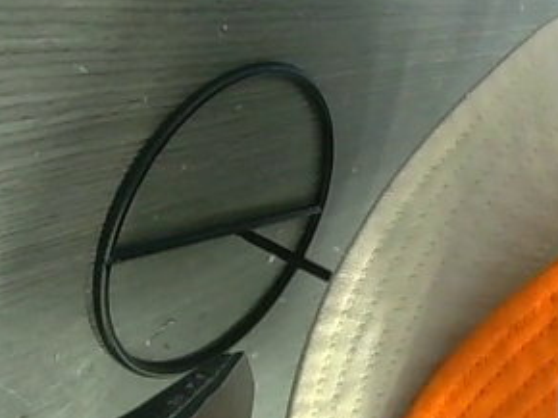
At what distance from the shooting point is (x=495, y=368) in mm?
194

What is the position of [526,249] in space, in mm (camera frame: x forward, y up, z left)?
(205, -11, -70)

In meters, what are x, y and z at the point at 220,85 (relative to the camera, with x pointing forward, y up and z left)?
(0.287, 0.044, 0.020)

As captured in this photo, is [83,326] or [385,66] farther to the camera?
[385,66]

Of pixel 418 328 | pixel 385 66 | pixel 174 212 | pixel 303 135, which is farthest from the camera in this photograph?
pixel 385 66

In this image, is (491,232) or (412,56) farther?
(412,56)

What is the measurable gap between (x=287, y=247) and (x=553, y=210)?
0.193 meters

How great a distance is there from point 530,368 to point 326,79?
0.189m

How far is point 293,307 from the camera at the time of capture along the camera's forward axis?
1.370 feet

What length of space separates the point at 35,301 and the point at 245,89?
10.9 centimetres

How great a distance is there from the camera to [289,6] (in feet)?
0.994

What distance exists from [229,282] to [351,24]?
12.9cm

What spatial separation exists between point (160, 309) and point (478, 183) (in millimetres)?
162

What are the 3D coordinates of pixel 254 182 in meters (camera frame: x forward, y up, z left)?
(0.336, 0.011, 0.009)

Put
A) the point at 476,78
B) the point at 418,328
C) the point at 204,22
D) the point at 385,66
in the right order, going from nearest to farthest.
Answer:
the point at 418,328 → the point at 204,22 → the point at 385,66 → the point at 476,78

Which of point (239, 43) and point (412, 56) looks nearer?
point (239, 43)

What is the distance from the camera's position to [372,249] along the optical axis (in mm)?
201

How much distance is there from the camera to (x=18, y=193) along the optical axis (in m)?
0.238

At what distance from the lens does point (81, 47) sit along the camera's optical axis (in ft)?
0.769

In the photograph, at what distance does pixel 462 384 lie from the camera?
7.76 inches

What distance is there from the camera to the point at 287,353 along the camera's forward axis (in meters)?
0.439

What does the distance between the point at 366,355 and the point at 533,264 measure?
54mm

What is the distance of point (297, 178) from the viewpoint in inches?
14.28
